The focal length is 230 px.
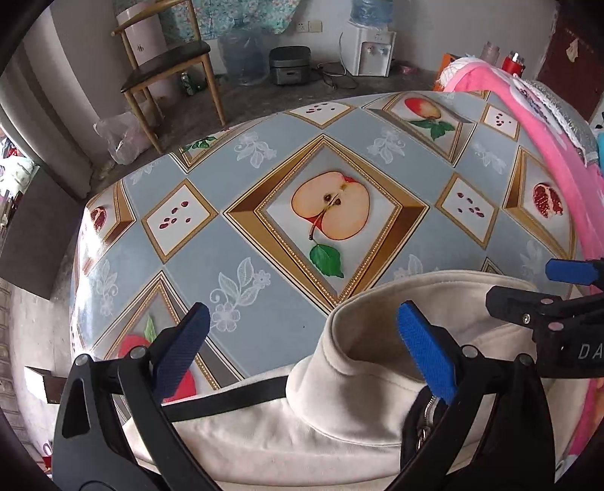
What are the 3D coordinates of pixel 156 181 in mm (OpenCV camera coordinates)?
(-169, -67, 221)

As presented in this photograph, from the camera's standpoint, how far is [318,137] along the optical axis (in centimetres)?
23.2

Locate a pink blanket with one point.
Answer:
(535, 125)

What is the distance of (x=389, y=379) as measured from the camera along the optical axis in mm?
108

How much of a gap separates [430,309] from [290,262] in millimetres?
108

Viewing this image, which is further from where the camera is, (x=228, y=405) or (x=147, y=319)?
(x=147, y=319)

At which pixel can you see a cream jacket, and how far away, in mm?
(339, 426), 101 mm

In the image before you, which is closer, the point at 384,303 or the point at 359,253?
the point at 384,303

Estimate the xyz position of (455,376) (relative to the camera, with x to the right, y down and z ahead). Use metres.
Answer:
(0.050, 0.045, 0.054)

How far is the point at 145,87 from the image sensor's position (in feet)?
2.000

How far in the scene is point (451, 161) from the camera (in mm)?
218

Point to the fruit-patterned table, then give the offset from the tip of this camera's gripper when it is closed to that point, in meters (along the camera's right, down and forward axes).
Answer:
(264,241), offset (-0.032, -0.033, 0.054)

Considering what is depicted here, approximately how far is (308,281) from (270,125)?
0.605 feet

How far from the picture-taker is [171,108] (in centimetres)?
111.9

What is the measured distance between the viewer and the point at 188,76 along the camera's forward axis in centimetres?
106.1

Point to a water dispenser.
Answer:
(372,49)

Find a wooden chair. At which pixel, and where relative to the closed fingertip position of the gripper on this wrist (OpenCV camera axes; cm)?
(170, 71), offset (-52.7, -69.7, 48.6)

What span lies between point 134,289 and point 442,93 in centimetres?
50.3

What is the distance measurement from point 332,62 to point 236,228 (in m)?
1.661

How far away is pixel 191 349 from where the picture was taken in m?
0.084

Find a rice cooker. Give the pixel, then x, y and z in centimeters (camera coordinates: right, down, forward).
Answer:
(288, 64), at (-8.1, -93.2, 96.8)

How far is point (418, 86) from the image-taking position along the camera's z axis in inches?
45.69

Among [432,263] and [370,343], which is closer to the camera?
[370,343]
